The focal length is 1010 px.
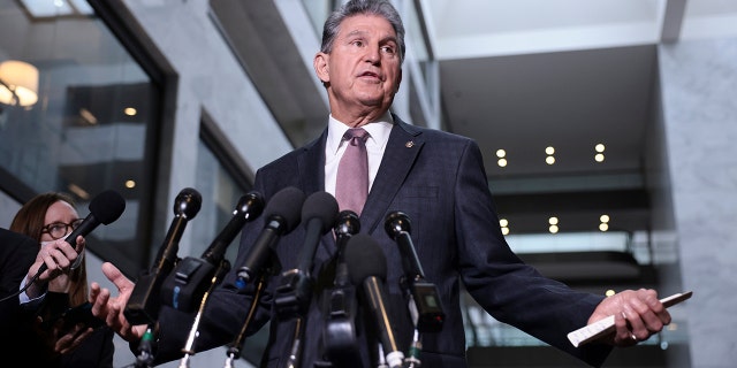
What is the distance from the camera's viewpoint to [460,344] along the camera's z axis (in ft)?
7.94

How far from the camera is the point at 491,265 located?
2.55 m

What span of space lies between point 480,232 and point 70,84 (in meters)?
4.46

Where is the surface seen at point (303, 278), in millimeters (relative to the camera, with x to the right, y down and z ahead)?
(-125, 183, 1953)

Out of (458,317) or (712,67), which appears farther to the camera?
(712,67)

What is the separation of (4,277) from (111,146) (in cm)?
309

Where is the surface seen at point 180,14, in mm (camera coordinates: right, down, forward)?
(-1530, -1380, 8242)

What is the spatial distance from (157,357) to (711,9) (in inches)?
697

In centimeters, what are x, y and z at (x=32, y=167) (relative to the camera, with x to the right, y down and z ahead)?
(-192, -10, 580)

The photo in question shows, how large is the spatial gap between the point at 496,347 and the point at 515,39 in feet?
21.1

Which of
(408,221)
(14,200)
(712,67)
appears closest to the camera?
(408,221)

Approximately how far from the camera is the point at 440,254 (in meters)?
2.55

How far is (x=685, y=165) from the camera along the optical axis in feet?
57.4

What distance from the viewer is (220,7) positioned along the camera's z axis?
1196 cm

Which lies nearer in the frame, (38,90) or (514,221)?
(38,90)

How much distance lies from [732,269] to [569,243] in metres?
6.13

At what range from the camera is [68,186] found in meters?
6.23

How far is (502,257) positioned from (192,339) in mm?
887

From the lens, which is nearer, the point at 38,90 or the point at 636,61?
the point at 38,90

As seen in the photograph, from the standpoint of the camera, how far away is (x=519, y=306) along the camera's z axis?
8.27 ft

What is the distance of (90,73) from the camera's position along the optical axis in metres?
6.75

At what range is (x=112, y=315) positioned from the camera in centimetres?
224

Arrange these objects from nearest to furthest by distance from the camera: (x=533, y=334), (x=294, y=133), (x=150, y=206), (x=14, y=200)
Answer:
1. (x=533, y=334)
2. (x=14, y=200)
3. (x=150, y=206)
4. (x=294, y=133)
